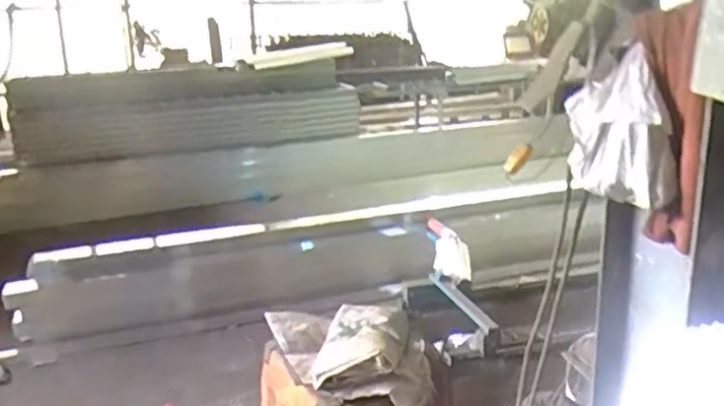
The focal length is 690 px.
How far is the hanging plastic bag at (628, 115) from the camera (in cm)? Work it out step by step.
Opposite edges: (637, 41), (652, 209)
Physical span ≈ 29.0 cm
Apparent span = √((652 - 637)² + (209 - 41)²) = 169 px
Distance from the camera = focal length × physical span / apparent span = 690 × 29.0 / 169 = 118.4 cm
